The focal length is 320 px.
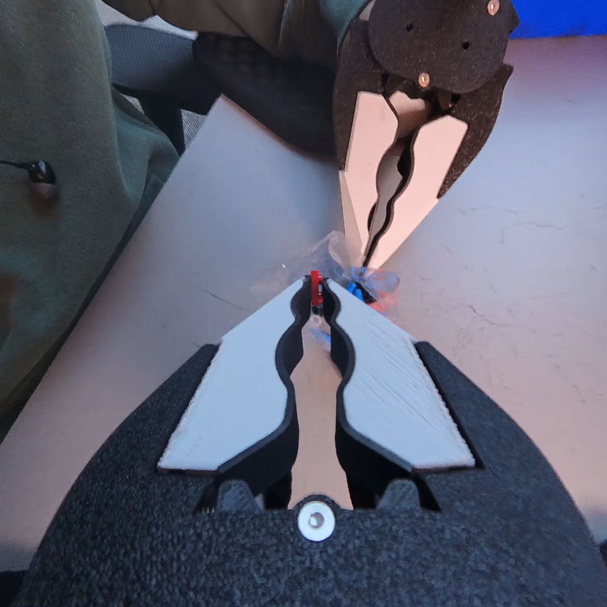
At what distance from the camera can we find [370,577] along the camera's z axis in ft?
0.14

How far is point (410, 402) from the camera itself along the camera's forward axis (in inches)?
2.96

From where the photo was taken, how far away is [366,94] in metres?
0.18

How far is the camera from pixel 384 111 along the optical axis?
17.8 centimetres

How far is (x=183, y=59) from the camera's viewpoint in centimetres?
38.8

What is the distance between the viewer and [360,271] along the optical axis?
0.20 meters

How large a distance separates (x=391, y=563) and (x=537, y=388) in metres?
0.24

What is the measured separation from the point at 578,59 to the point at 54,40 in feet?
1.52

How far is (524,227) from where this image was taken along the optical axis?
0.27 m

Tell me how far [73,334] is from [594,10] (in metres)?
0.55

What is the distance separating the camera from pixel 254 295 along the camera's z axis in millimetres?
242

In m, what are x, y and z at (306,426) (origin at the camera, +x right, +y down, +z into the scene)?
(0.004, 0.083, 0.214)

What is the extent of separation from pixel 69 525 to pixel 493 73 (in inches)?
9.34

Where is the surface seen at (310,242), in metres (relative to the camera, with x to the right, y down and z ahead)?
(0.007, -0.047, 0.256)

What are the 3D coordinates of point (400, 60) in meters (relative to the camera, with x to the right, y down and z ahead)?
(0.051, -0.125, 0.168)

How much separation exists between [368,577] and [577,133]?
41.4cm

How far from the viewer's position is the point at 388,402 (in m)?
0.08

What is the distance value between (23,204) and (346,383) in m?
0.22
